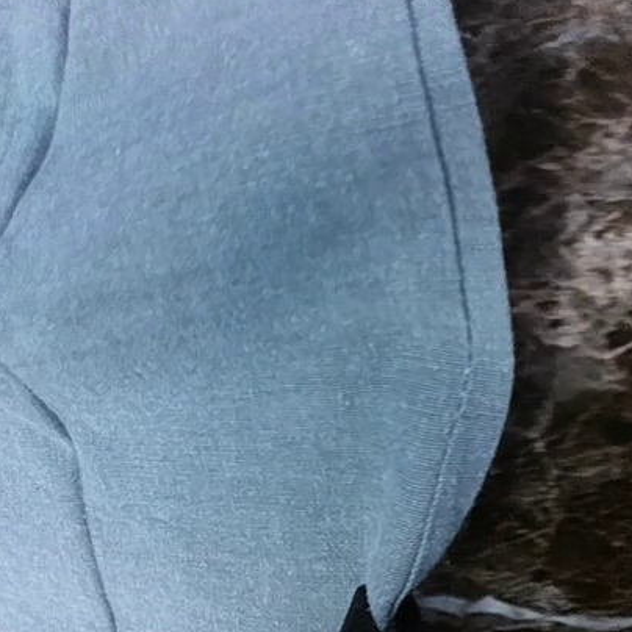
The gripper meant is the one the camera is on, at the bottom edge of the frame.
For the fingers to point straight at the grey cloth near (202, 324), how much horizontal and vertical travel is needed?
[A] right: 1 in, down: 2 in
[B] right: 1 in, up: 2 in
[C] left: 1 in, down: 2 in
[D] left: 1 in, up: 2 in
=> D
